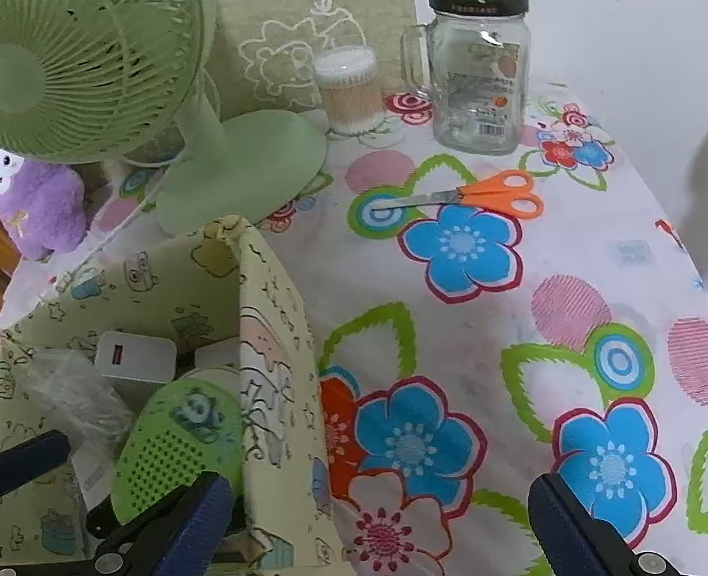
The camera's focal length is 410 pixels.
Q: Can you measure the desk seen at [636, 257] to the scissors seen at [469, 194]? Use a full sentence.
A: From the desk seen at [636, 257] to the scissors seen at [469, 194] it is 13.2 cm.
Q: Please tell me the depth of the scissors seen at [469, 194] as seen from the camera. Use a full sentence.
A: The camera depth at the scissors seen at [469, 194] is 29.8 cm.
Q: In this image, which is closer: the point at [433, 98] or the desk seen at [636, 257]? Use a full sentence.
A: Comparing the point at [433, 98] and the desk seen at [636, 257], the smaller distance from the camera belongs to the desk seen at [636, 257].
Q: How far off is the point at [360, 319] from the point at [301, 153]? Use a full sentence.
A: distance from the point at [301, 153] to the point at [360, 319] is roughly 17.6 cm
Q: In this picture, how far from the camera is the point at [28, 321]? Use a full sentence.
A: The point at [28, 321] has a depth from the camera of 19.3 cm.
